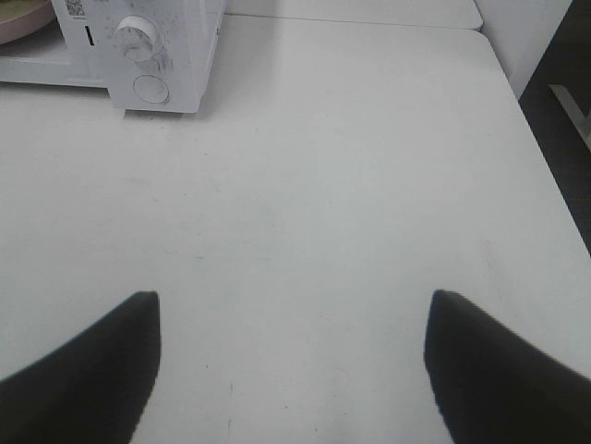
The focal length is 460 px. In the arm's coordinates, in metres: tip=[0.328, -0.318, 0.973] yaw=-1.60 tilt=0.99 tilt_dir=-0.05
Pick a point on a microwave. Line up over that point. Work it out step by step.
Microwave: pixel (166, 37)
Going straight down, the gripper lands: below the image
Offset right in the image ≈ -0.110 m
Offset up in the image ≈ 0.339 m
Image right, in the arm's axes = (cos(yaw), sin(yaw)) = (cos(-1.60), sin(-1.60)) = (-0.029, -1.000)
Image up, in the arm's axes = (-sin(yaw), cos(yaw)) = (1.000, -0.029)
Move = offset right × image right + offset up × image up = -0.110 × (-0.029, -1.000) + 0.339 × (1.000, -0.029) = (0.342, 0.100) m
Target = tip + move = (0.328, -0.318) + (0.342, 0.100) = (0.670, -0.218) m
Length of the move = √(0.342² + 0.100²) = 0.356 m
Already lined up (within 0.02 m)? 0.356 ≥ 0.02, so no
